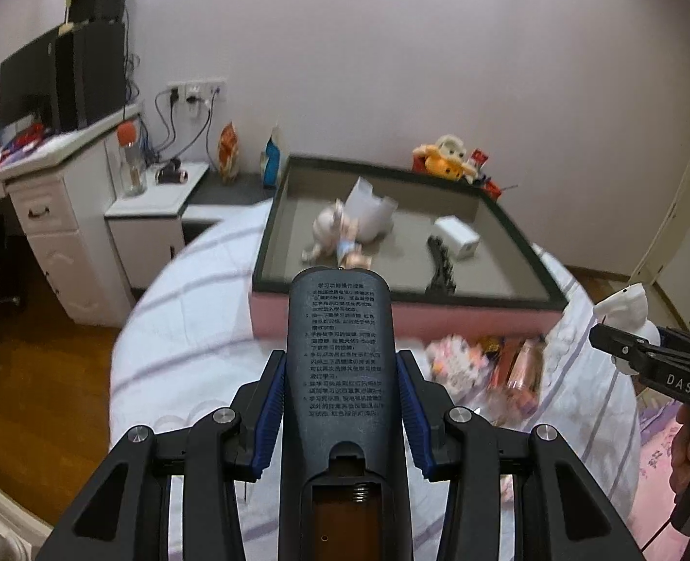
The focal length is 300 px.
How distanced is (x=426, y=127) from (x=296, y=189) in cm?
96.8

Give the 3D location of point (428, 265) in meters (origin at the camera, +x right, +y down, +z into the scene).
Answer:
(0.091, -0.017, 0.319)

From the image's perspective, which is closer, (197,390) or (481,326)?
(197,390)

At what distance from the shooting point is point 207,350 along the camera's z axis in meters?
0.201

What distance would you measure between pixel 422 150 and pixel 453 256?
0.798m

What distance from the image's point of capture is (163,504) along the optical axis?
0.051m

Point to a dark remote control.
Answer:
[339,351]

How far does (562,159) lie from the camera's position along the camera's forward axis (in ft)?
3.921

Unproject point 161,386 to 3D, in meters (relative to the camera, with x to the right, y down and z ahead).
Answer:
(-0.128, 0.074, 0.171)

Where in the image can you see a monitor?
[30,88]

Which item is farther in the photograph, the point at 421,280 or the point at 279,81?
the point at 279,81

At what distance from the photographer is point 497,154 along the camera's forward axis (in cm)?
118.6

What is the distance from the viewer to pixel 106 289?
2.685 feet

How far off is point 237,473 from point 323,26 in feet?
3.927

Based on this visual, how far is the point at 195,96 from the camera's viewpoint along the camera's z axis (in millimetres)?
875

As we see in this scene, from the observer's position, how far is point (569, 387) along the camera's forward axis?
222 mm

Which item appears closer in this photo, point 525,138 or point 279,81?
point 279,81

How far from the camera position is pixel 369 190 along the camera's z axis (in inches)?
12.54

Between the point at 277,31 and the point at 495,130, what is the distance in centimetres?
99.8
